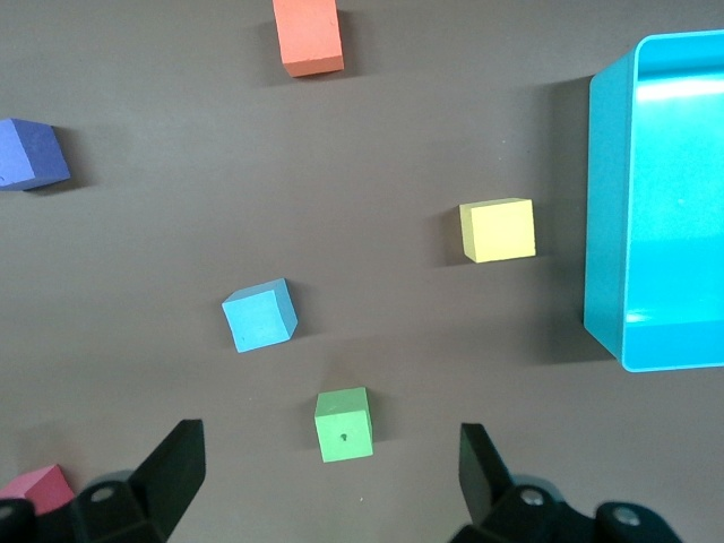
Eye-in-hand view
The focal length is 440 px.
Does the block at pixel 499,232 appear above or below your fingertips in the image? above
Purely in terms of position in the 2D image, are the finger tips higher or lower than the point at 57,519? higher
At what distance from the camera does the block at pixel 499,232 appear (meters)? ~0.459 m
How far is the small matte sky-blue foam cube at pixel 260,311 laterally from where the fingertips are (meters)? 0.100 m left
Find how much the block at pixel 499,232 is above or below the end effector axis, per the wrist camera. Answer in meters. 0.068 m up
